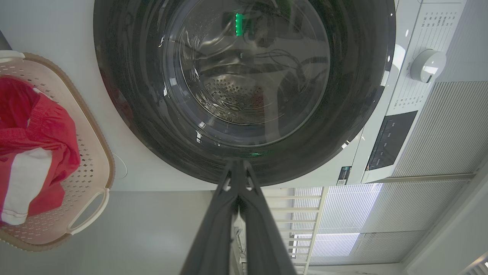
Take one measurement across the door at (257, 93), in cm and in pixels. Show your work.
Actual size ≈ 48.3 cm
Edges: (108, 93), (381, 93)
Size in pixels = 381 − 108 = 273 px
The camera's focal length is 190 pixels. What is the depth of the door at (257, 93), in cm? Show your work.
Depth = focal length × actual size / size in pixels = 190 × 48.3 / 273 = 33.6 cm
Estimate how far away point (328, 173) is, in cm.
46.6
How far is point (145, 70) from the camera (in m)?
0.325
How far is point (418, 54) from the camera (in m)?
0.318
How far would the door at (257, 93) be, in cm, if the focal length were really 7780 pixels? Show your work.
Depth = focal length × actual size / size in pixels = 7780 × 48.3 / 273 = 1376.5 cm
